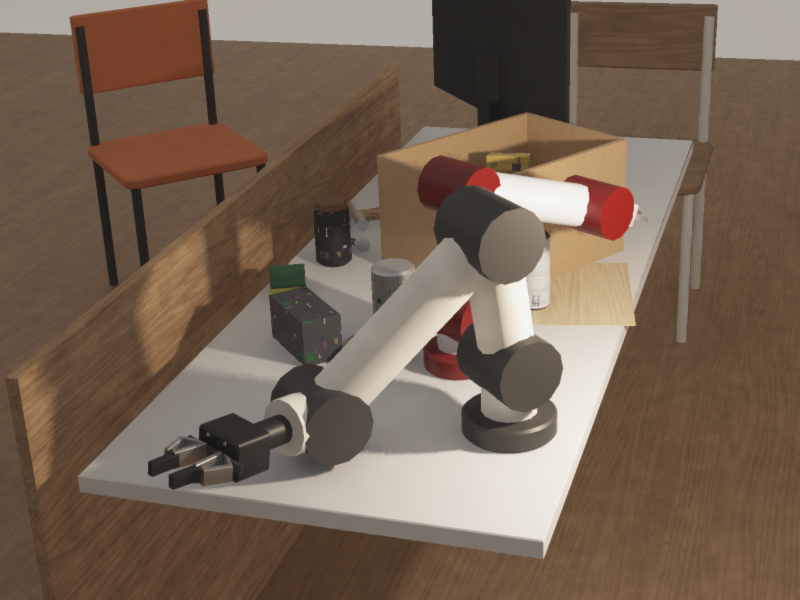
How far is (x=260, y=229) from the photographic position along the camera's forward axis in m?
2.606

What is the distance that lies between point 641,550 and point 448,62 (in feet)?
3.828

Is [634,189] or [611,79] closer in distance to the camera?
[634,189]

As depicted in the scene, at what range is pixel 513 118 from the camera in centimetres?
263.9

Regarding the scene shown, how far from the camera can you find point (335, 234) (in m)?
2.525

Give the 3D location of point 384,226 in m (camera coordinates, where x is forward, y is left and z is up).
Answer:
(2.498, 0.029, 0.135)

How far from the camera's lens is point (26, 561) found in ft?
9.529

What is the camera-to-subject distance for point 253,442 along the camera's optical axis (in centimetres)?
174.8

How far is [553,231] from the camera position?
7.970 feet

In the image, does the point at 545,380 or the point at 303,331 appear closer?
the point at 545,380

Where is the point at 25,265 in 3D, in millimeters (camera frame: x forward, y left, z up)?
(4467, 1234, 114)

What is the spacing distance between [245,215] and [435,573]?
2.806 feet

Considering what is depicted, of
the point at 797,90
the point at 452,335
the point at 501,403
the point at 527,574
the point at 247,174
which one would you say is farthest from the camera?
the point at 797,90

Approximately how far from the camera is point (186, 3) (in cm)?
409.0

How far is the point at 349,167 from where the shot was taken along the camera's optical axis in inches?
120.72

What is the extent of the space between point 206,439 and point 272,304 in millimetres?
511

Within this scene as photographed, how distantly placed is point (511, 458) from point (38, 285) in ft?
9.044
